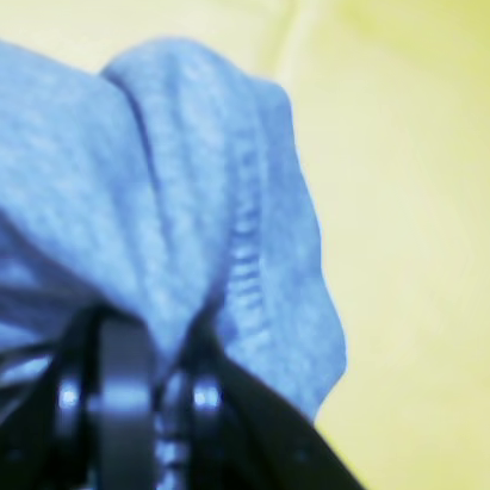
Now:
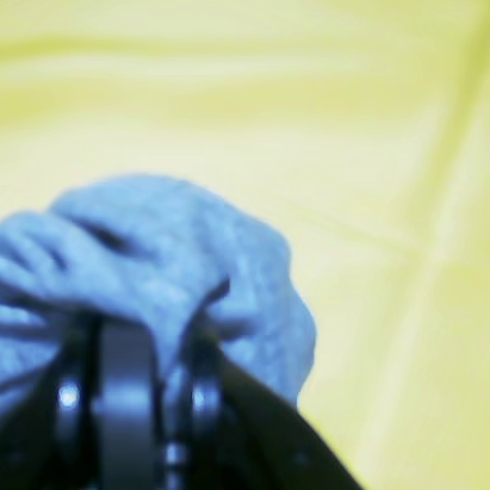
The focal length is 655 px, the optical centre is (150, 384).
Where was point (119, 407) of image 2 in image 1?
moved
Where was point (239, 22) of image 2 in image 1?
out of view
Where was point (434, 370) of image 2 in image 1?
[308, 125]
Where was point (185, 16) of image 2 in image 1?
out of view
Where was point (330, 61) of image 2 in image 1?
out of view
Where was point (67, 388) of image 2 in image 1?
on the gripper
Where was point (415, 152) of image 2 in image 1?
out of view
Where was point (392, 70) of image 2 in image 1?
out of view
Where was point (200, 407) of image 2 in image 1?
on the gripper
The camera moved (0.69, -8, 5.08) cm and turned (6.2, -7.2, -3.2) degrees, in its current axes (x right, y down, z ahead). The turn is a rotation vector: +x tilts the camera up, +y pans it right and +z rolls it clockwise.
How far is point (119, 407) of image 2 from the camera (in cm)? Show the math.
Same point in image 1: it moved, so can't triangulate
Estimated depth ≈ 9.5 cm
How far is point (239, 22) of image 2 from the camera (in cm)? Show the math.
Same point in image 1: out of view, so can't triangulate
Estimated depth ≈ 30.7 cm
